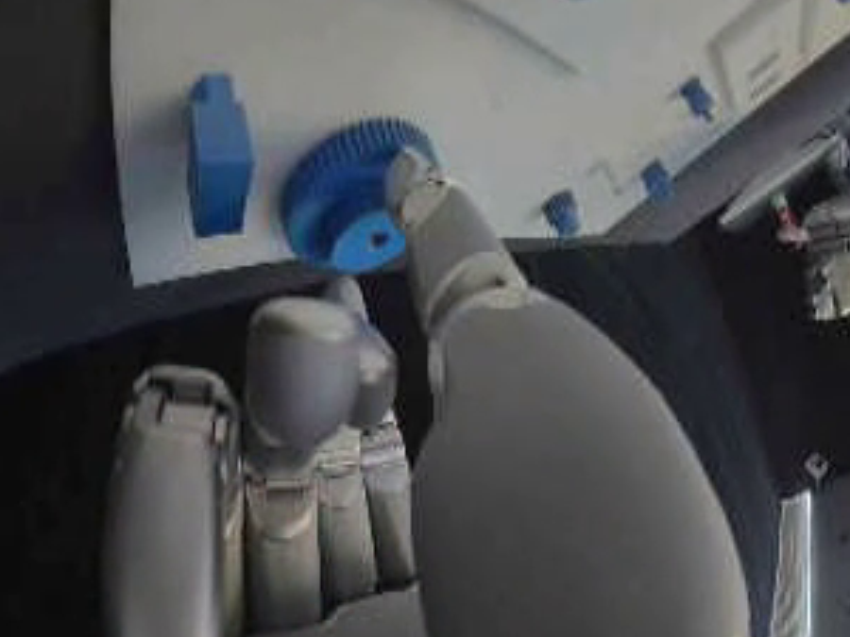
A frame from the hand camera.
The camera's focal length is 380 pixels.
How far is the small blue block from where the picture was taken? (in centimetres) Return JSON.
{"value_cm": 6.5}
Roughly how long would you say the small blue block is? (in centimetres) Return JSON.
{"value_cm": 3.2}
